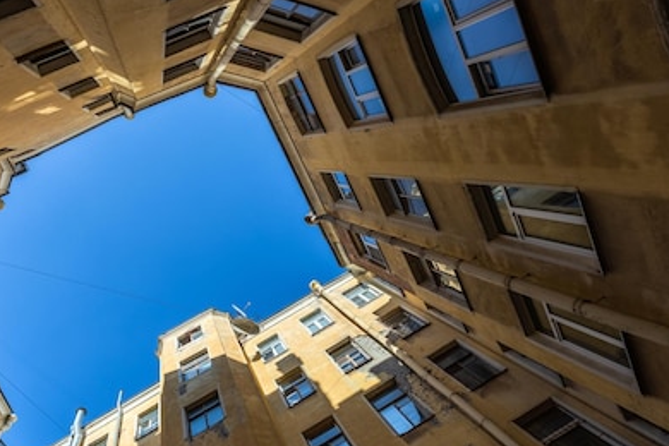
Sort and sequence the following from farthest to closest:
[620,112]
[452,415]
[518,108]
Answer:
1. [452,415]
2. [518,108]
3. [620,112]

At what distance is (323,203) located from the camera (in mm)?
21185

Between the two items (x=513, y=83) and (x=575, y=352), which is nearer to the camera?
(x=513, y=83)

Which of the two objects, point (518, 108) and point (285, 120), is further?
point (285, 120)

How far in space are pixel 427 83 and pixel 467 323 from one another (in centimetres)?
767

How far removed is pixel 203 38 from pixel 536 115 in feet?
34.7

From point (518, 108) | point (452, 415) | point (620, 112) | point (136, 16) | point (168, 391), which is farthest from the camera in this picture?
point (168, 391)

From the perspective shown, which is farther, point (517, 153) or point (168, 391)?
point (168, 391)

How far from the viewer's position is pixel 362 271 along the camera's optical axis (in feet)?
77.8

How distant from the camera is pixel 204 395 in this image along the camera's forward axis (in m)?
16.5

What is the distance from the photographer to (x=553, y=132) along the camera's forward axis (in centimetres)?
817

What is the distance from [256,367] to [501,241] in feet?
43.1

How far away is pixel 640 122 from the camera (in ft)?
22.3

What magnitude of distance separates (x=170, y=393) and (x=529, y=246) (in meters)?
13.5

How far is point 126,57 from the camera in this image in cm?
1225

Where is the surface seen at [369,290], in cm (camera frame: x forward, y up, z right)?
(2386, -333, 155)

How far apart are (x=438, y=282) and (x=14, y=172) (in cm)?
1913

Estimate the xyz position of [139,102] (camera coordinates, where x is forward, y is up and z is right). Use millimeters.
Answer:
(19202, 4801, -7840)

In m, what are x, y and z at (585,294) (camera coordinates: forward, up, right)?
(9.37, -1.31, 4.33)

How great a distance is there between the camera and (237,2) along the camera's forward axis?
41.7ft

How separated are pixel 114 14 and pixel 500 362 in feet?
44.6

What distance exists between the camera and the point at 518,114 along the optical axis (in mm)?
8618

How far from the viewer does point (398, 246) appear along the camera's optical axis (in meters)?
15.3
